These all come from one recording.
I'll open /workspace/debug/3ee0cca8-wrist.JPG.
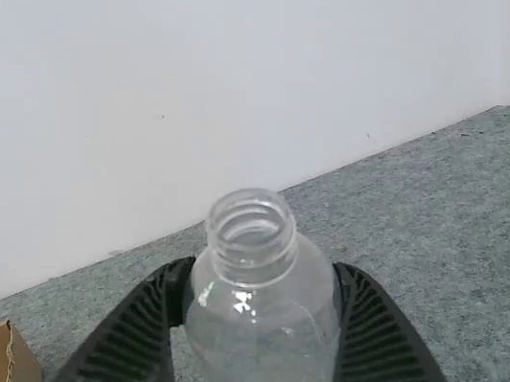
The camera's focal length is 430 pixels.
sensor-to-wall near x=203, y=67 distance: 17.6 in
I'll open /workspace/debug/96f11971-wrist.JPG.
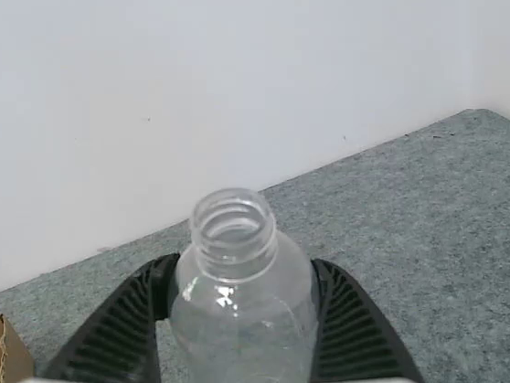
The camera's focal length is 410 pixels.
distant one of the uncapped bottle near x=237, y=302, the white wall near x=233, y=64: The white wall
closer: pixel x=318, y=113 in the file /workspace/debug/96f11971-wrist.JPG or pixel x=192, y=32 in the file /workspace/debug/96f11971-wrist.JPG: Pixel x=192, y=32 in the file /workspace/debug/96f11971-wrist.JPG
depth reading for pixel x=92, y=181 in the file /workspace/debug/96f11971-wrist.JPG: 18.0 in
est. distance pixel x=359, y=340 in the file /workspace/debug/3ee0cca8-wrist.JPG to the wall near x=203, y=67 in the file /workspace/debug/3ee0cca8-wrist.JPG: 15.5 in
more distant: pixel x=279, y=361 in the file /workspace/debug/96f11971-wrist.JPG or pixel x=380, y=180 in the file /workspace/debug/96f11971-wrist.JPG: Pixel x=380, y=180 in the file /workspace/debug/96f11971-wrist.JPG
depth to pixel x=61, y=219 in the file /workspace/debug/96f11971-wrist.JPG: 18.2 in
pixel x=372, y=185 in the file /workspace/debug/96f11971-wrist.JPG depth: 18.7 in
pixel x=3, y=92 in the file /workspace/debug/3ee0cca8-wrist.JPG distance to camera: 16.0 in
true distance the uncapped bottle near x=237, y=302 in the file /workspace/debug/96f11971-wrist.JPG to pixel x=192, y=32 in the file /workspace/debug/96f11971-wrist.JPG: 14.9 in
